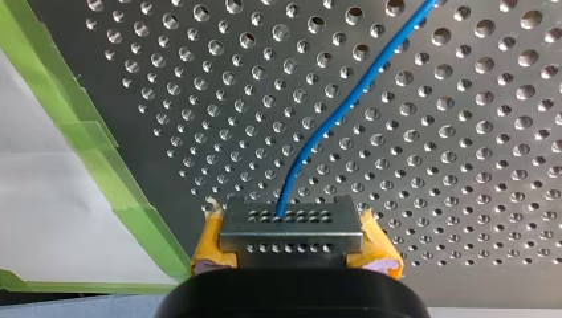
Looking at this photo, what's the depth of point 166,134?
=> 28.7 cm.
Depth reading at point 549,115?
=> 22.0 cm.
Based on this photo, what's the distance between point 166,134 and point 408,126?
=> 16.6 cm.
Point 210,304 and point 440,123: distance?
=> 20.0 cm.
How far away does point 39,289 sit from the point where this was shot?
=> 53.6 cm.
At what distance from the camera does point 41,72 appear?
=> 27.0 cm.
